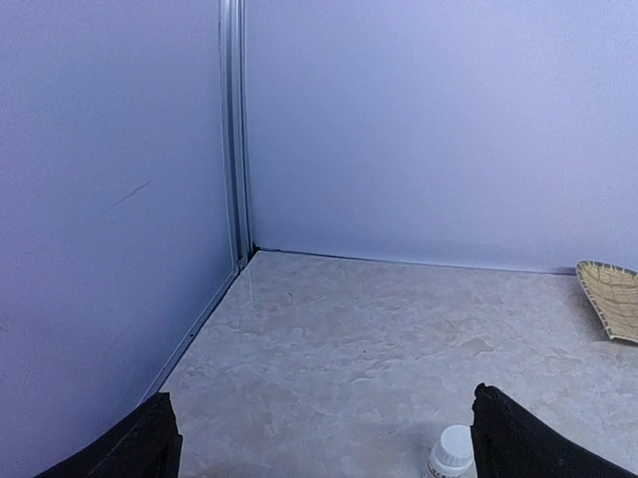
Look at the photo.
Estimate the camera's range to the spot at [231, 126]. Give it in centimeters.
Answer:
52.7 cm
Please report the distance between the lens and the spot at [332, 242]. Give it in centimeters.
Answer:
60.8 cm
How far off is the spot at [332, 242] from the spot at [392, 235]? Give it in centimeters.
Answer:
10.3 cm
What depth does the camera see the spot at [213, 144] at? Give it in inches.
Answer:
19.9 in
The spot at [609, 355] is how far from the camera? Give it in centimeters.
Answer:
32.9 cm
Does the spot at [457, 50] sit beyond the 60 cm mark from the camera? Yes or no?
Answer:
no
